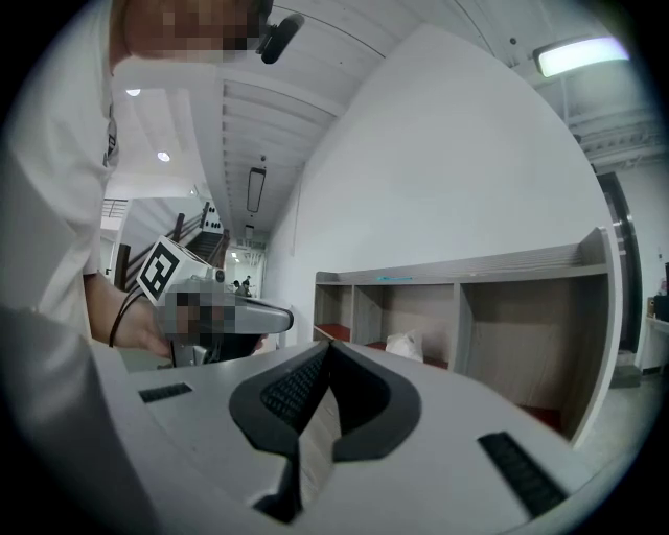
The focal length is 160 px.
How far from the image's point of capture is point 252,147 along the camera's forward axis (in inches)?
61.83

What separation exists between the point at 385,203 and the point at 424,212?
0.632 feet

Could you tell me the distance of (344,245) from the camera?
82.3 centimetres

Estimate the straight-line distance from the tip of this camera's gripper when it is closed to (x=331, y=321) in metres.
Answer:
0.697

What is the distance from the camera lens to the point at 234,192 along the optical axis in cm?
249.1

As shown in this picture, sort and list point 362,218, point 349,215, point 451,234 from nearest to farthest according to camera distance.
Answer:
1. point 451,234
2. point 362,218
3. point 349,215

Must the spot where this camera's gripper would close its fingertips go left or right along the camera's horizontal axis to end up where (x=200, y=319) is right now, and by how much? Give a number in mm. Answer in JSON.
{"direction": "left", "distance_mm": 141}

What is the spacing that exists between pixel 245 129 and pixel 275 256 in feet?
6.805

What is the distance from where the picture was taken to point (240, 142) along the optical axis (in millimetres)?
1459

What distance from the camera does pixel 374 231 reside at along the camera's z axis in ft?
2.081

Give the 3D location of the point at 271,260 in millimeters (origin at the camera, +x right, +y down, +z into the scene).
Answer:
(-1422, -77, 3313)

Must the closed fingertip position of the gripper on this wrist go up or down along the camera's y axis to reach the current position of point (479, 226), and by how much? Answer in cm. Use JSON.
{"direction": "up", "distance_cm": 14.5}

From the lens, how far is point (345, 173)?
0.902 meters

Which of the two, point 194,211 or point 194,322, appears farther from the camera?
point 194,211

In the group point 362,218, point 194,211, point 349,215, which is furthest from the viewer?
point 194,211

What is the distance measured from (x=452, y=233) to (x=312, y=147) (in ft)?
6.395

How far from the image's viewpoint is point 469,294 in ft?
0.837

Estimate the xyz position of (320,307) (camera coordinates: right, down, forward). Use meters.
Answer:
(-0.077, 0.212, 0.751)

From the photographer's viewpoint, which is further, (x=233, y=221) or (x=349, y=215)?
(x=233, y=221)

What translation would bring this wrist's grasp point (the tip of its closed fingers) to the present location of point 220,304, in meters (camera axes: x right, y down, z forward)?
(-0.115, -0.010, 0.035)

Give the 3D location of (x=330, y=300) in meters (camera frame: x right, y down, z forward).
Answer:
(-0.027, 0.181, 0.777)

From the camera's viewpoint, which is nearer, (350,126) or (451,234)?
(451,234)

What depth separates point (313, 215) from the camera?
1.318m

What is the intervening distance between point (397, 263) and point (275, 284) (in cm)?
244.0

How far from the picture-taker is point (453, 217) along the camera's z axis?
0.359 metres

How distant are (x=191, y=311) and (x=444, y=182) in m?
0.608

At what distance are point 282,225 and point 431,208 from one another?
2.575 m
